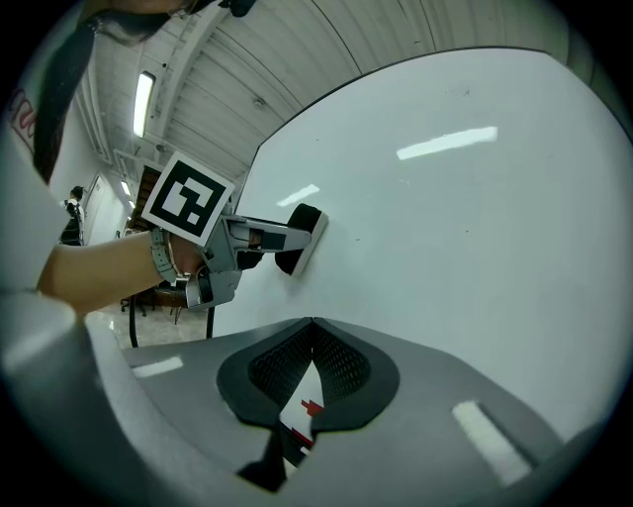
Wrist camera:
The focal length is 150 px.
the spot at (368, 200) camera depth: 189 mm
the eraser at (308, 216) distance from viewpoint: 222 mm
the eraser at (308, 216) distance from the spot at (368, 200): 90 mm
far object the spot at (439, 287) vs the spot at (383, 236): the spot at (383, 236)
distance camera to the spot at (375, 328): 147 mm
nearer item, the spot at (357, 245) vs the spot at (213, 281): the spot at (213, 281)
